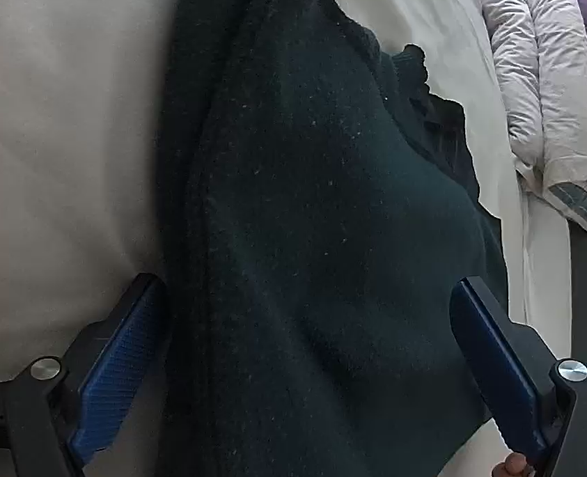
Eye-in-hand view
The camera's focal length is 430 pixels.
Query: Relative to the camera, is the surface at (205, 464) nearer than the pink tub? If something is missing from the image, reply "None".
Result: None
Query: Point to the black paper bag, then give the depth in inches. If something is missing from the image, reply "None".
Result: None
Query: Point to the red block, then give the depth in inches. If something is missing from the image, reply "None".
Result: None
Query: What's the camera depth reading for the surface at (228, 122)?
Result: 5.1 inches
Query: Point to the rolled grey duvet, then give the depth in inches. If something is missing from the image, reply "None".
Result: (544, 66), 37.3 inches
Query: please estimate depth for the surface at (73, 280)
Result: 3.9 inches
